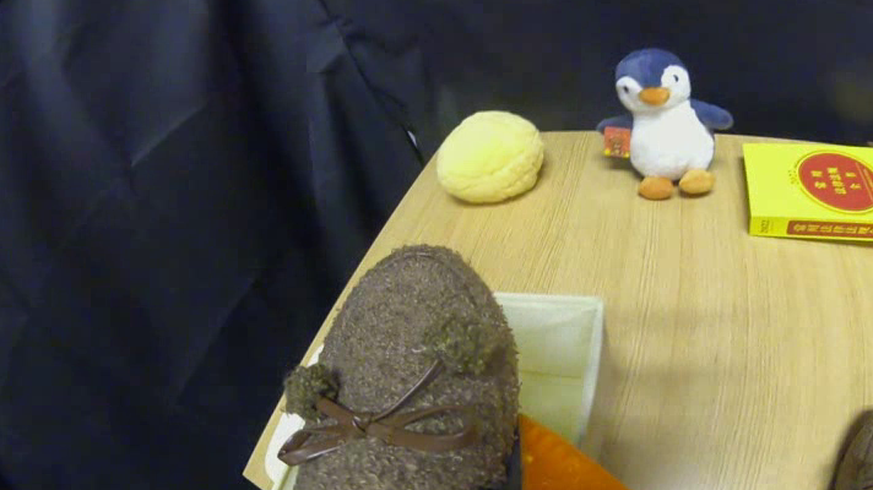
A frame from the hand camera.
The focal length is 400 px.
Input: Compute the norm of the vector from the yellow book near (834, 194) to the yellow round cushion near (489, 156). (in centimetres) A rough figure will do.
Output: Close to 47 centimeters.
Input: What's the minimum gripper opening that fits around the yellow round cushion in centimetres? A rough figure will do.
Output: Approximately 16 centimeters.
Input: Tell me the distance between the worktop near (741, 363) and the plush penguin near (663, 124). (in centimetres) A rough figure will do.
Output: It comes to 34 centimeters.
